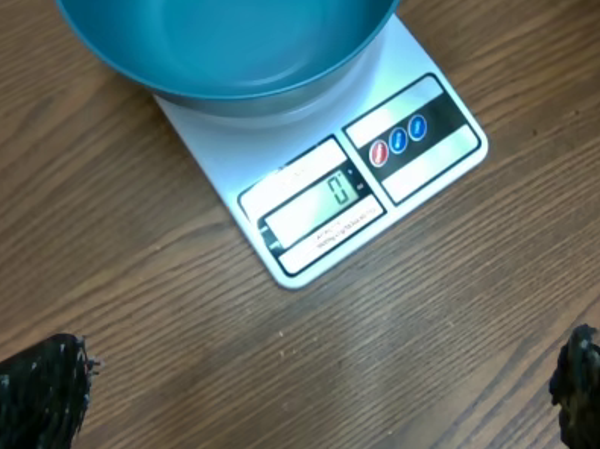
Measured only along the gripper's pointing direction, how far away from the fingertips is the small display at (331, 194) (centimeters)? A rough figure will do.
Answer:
18 centimeters
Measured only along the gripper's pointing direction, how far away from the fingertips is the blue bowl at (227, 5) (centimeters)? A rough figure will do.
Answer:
23 centimeters
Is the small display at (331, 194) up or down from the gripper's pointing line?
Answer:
down
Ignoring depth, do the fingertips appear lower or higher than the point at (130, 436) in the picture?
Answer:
higher
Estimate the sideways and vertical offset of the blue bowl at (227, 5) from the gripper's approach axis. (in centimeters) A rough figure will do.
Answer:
left by 6 centimeters; up by 4 centimeters
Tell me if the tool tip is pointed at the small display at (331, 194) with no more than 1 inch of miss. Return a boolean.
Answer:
false
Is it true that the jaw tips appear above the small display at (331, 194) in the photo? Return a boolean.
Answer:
false
